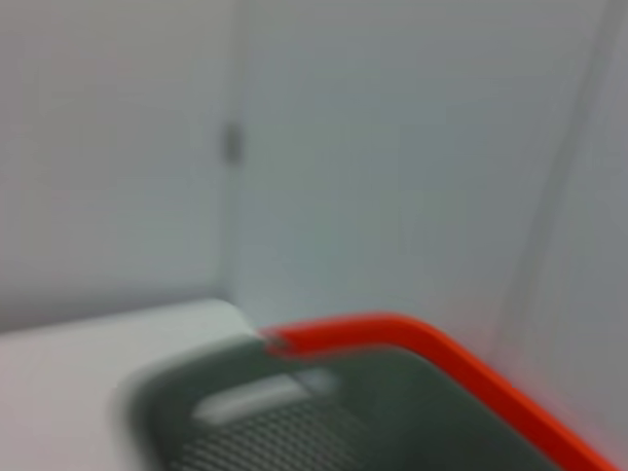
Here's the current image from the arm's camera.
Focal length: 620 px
Which has the larger distance to the camera, the surface at (483,253) or the surface at (21,450)?
=> The more distant is the surface at (21,450).
how far away is the surface at (21,450) from the surface at (343,195)
No need to be exact.
=> roughly 14 inches
camera-to-surface at (305,129) minus camera-to-surface at (606,356)? No need to be exact.
=> Looks like 8 inches.
Looking at this photo, what's the depth of the surface at (343,195)? No need to be exact.
=> 22 inches, roughly.
Which is the far one, the surface at (172,107) or the surface at (492,286)?
=> The surface at (172,107), I'd say.
How far apart are the surface at (305,129) and the surface at (492,286) in real space, point to point? No need to be exact.
=> About 9 inches, straight-line.
